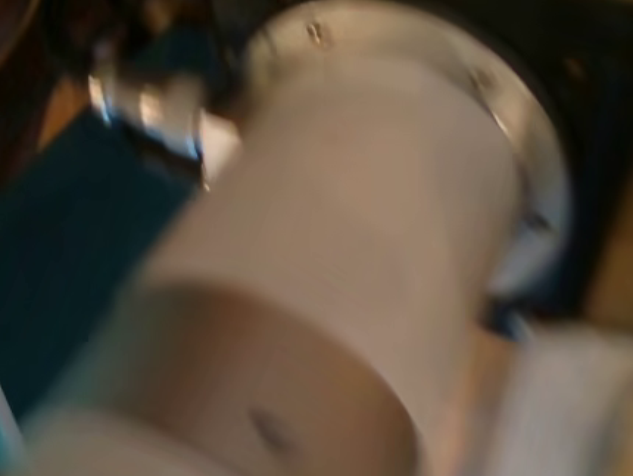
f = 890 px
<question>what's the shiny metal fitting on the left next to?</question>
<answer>It's next to the big pale cylinder, near its flanged end.</answer>
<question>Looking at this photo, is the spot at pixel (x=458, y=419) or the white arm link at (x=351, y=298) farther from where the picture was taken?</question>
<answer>spot at pixel (x=458, y=419)</answer>
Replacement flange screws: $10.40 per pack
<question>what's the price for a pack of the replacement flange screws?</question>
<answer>$10.40 per pack</answer>
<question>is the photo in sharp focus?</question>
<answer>No, the whole shot is blurry.</answer>
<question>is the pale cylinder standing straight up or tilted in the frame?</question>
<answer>It's tilted, running diagonally across the frame.</answer>
